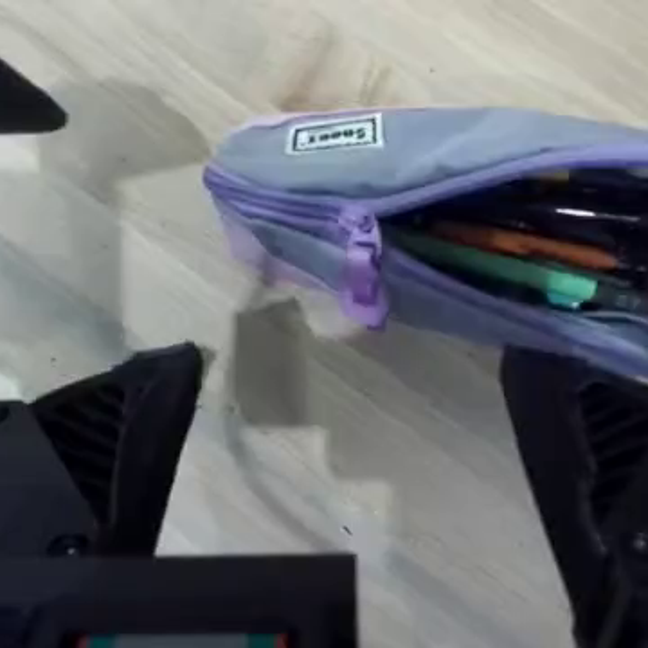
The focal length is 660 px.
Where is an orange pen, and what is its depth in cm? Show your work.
Location: (495, 240)
Edge pixels: (432, 228), (620, 261)
Span in the image = √((620 − 432)² + (261 − 228)²) = 191 px
Real span ≈ 8.4 cm
Depth = focal length × real span ÷ span in the image = 660 × 8.4 ÷ 191 = 29.0 cm
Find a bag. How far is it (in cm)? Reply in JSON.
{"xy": [404, 207], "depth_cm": 22.1}
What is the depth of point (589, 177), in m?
0.270
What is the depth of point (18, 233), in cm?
34.3
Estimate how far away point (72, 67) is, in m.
0.330
